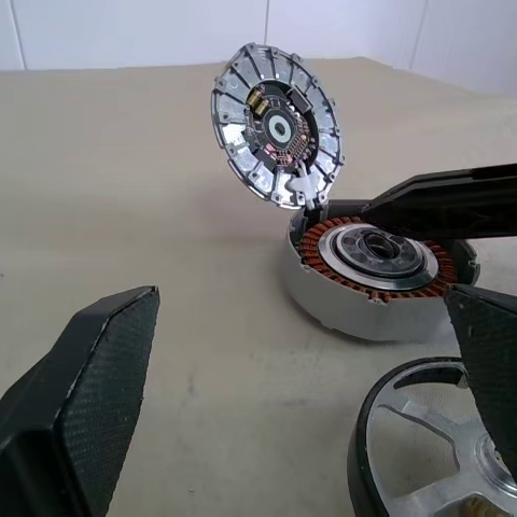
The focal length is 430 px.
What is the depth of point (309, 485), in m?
0.137
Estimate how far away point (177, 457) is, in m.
0.141
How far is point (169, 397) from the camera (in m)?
0.159
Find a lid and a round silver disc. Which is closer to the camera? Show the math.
Lid: pixel (275, 124), depth ≈ 23.3 cm
Round silver disc: pixel (382, 261), depth ≈ 20.2 cm
Compare the depths: 20.2 < 23.3
Closer to the camera: round silver disc
